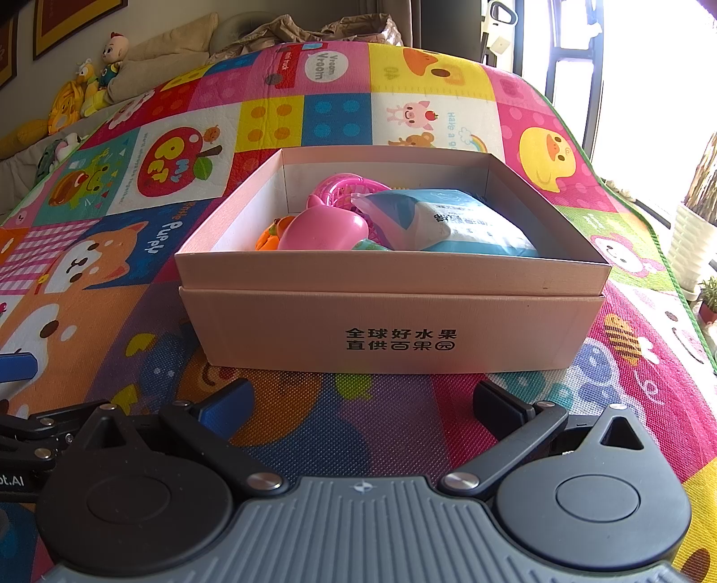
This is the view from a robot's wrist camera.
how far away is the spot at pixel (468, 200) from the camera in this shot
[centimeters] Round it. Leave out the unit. 19
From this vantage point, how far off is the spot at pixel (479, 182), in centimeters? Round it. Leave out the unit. 29
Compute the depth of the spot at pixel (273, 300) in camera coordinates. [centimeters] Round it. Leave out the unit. 14
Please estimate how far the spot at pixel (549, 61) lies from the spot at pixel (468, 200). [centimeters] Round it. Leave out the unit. 333
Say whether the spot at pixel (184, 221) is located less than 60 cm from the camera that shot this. Yes
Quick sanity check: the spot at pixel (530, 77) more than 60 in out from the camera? Yes
